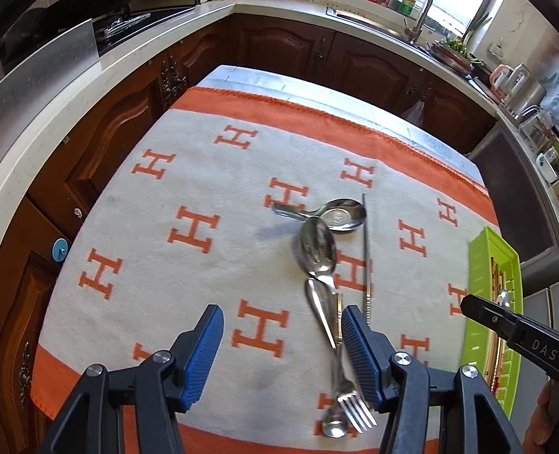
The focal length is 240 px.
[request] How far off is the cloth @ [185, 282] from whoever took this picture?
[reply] Close to 21.2cm.
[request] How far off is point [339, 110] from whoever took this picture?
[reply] Close to 40.9cm.
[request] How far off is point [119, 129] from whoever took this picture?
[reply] Close to 35.1cm.
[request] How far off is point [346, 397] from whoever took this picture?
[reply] Close to 18.0cm.
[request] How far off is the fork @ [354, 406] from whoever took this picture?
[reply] Close to 17.3cm.
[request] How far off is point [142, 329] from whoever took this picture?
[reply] Close to 18.2cm.
